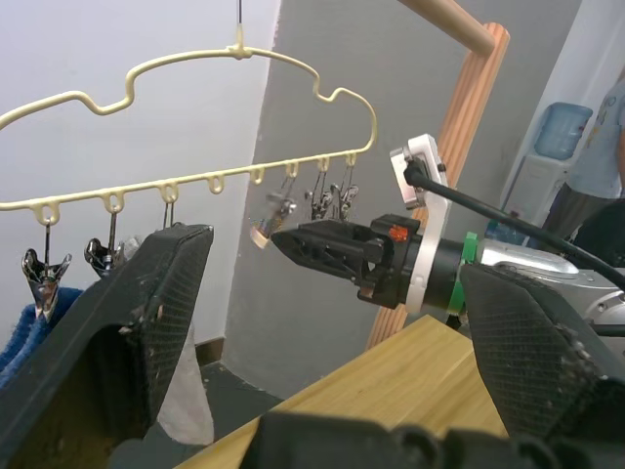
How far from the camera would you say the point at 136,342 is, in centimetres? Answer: 6.1 centimetres.
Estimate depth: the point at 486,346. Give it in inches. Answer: 3.6 inches.
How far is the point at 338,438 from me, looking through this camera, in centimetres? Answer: 4.3 centimetres.
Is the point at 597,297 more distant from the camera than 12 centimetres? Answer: Yep.
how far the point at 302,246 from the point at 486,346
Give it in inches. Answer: 7.0 inches.
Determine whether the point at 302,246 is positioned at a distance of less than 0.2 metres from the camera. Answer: Nope.
